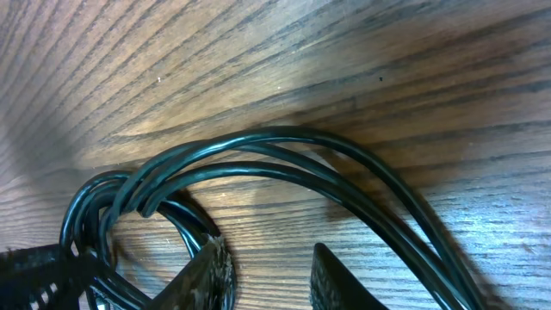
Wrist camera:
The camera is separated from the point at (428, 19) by 0.07 m.
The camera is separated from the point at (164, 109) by 0.12 m.
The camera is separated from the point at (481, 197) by 0.08 m.
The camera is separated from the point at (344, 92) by 0.09 m.
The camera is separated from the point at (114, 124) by 0.14 m.
